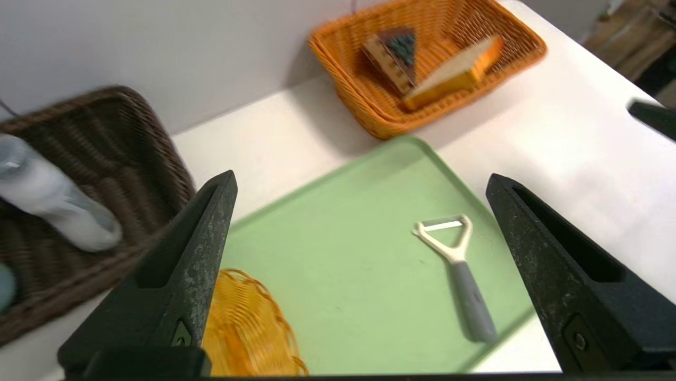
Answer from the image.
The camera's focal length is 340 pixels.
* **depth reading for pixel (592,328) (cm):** 7.3
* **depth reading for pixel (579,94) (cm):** 54.8
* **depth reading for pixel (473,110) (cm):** 52.1
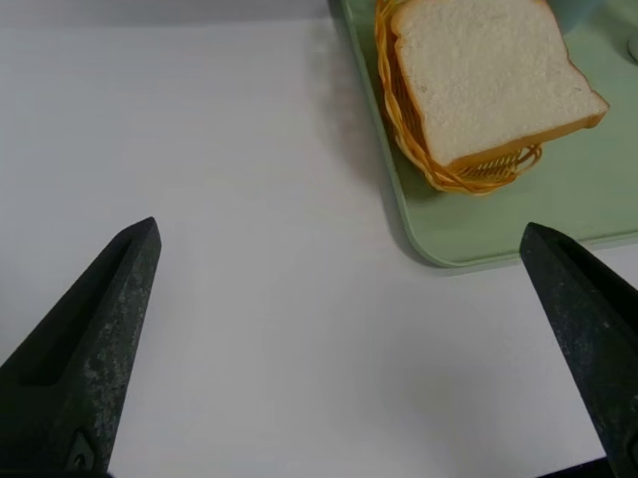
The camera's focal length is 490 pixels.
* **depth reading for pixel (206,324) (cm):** 29.6
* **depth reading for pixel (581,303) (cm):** 10.2
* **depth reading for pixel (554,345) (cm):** 34.0
